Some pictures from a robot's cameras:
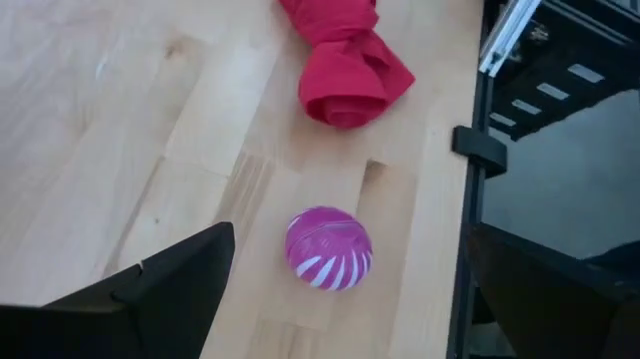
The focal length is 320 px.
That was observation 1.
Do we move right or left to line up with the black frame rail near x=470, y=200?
right

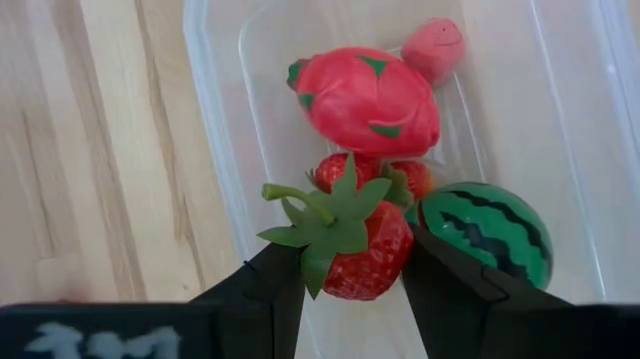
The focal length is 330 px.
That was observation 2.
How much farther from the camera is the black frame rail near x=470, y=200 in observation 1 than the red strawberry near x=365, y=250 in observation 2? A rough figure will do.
19 centimetres

